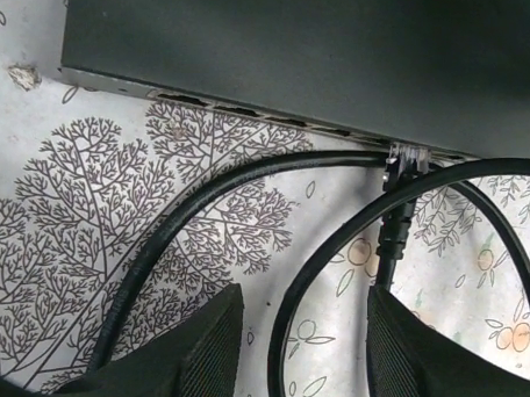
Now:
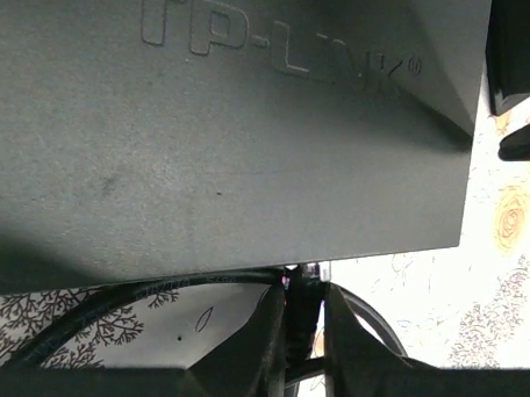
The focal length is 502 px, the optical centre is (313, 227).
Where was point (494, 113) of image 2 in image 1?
out of view
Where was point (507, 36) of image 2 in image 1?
out of view
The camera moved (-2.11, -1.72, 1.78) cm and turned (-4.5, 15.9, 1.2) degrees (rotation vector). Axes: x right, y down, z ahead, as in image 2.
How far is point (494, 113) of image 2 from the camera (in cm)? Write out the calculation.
In image 1: out of view, so can't triangulate
Depth by eye ~ 21.8 cm
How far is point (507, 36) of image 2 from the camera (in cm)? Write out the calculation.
In image 1: out of view, so can't triangulate
Depth by eye ~ 20.4 cm
